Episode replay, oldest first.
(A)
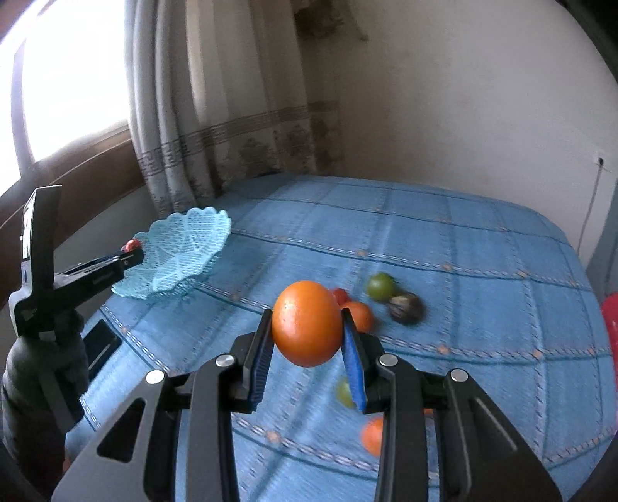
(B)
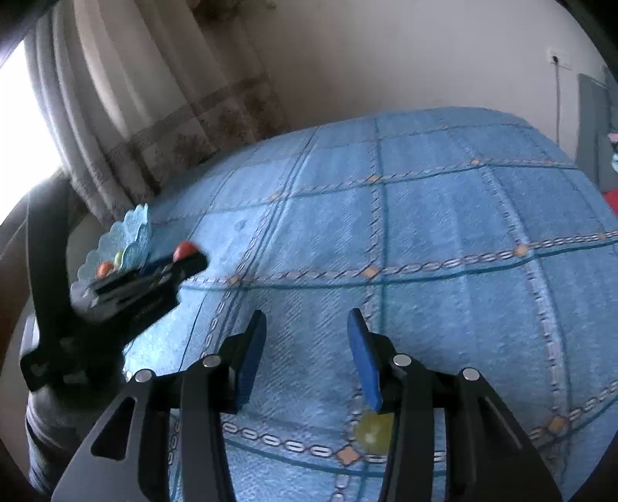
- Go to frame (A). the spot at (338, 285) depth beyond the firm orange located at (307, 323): 19.4 cm
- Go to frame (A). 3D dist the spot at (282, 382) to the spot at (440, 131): 112.9 cm
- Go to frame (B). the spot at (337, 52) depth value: 74.3 cm
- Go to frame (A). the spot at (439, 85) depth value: 72.0 cm
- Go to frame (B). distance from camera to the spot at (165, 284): 12.4 cm
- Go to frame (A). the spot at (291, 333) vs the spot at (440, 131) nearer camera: the spot at (291, 333)
